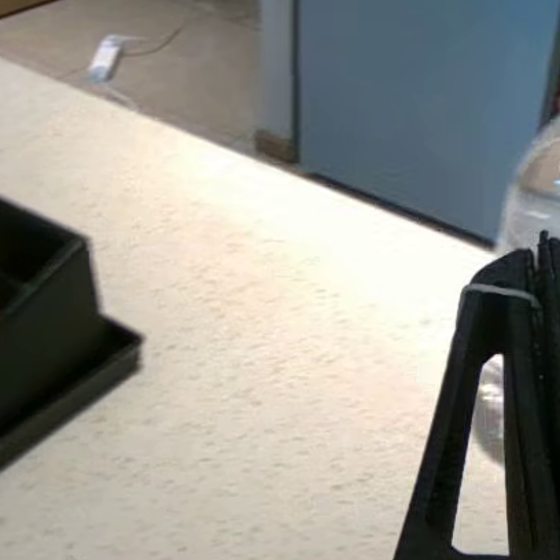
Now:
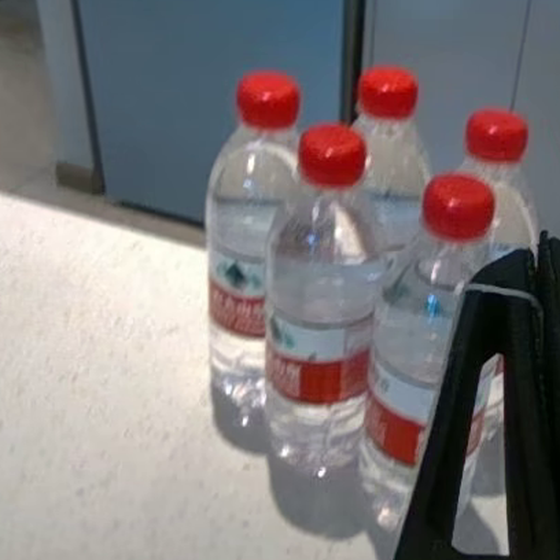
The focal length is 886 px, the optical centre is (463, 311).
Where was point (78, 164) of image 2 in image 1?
[277, 132]
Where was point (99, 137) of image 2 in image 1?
[301, 108]
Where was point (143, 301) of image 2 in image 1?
[396, 287]
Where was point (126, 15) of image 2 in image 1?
out of view
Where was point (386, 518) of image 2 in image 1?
out of view
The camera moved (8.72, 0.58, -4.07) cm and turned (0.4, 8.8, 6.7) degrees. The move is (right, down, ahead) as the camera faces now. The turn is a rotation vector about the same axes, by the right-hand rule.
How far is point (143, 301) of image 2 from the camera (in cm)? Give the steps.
Match in image 1: (396, 287)
Lens distortion: small
Corrected for the turn = (396, 287) rotated by (-0.4, -8.8, -6.7) degrees = (255, 309)
Parallax in x = 255 - 143 = 112 px
Pixels from centre = 255 - 463 = -208 px
Depth = (focal length * move right - pixels from centre * move ahead) / parallax = (886 * 8.72 - (-208) * (-4.07)) / 112 = (7725.92 - 846.56) / 112 = 6879.36 / 112 = 61.4 cm
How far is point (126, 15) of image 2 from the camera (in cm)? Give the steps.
Match in image 1: out of view, so can't triangulate
Estimated depth ~ 163.8 cm
